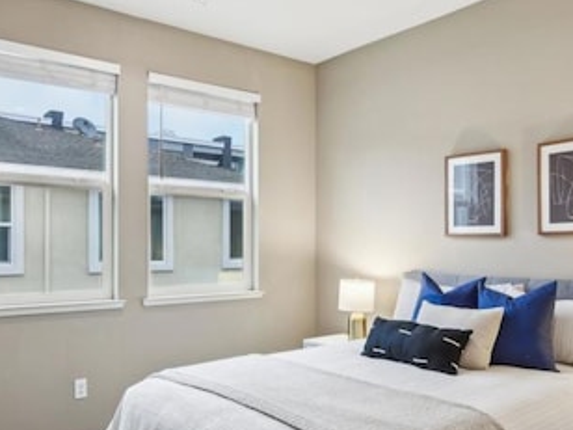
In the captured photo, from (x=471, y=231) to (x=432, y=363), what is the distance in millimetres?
1202

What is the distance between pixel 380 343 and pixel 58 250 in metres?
2.00

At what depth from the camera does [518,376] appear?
251 cm

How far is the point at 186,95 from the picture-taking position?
401 centimetres

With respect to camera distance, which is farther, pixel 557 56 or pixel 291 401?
pixel 557 56

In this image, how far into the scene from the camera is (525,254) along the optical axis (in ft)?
10.9

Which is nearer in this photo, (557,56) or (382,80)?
(557,56)

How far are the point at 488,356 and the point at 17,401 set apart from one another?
2563 mm

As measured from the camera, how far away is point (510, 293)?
3085mm

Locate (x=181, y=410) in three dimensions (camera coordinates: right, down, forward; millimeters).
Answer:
(-397, 742, 2155)

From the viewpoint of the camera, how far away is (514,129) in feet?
11.2

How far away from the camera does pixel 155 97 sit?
3.86 meters

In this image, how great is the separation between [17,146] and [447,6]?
2.73m

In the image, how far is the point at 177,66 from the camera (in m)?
3.97

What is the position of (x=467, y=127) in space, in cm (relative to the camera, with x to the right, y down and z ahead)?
(114, -54, 366)

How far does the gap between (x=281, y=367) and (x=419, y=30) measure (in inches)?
100.0

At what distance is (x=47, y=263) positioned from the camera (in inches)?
136

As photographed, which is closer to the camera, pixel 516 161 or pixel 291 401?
pixel 291 401

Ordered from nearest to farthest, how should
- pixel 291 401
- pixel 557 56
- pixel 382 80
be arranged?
1. pixel 291 401
2. pixel 557 56
3. pixel 382 80

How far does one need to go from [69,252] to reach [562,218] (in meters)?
2.88

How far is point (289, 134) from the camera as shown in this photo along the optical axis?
4590 millimetres

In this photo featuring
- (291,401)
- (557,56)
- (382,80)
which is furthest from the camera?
(382,80)

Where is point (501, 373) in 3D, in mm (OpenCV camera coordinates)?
(979, 723, 2589)
